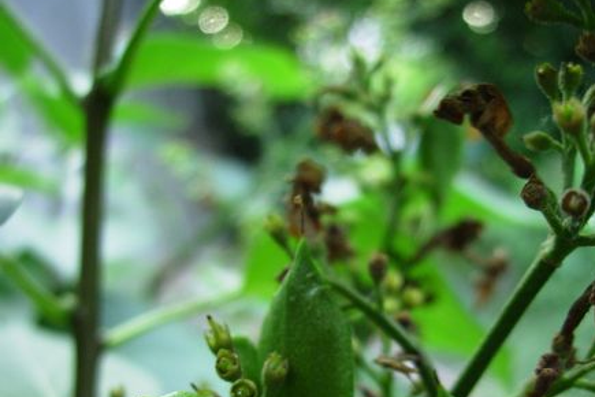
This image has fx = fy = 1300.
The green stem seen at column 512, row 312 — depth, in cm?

About 9 cm.

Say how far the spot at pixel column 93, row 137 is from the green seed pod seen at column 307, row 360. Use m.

About 0.06 m, straight-line.

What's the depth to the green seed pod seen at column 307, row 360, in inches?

Close to 3 in.

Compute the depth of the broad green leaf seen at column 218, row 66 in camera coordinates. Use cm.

Estimated at 20 cm.

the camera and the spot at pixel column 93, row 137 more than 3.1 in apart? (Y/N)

Y.

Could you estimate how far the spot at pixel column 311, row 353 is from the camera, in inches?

3 in.

